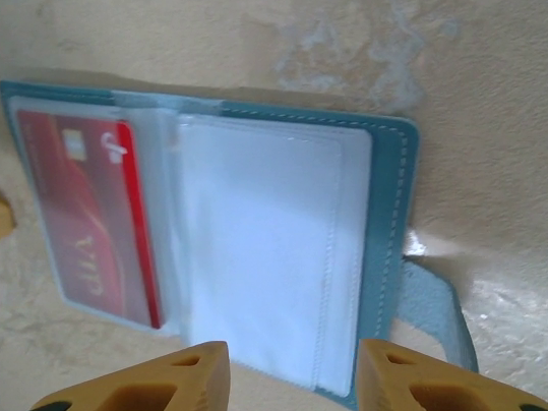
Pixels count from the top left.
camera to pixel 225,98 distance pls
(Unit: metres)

Approximately 0.13 metres.

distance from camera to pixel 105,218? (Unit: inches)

Pixel 105,218 sits about 6 inches away.

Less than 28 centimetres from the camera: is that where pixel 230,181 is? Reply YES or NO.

YES

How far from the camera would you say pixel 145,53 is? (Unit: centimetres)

Looks like 13 centimetres.

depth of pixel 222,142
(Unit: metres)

Its depth is about 0.13 metres.

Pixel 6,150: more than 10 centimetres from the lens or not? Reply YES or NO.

YES

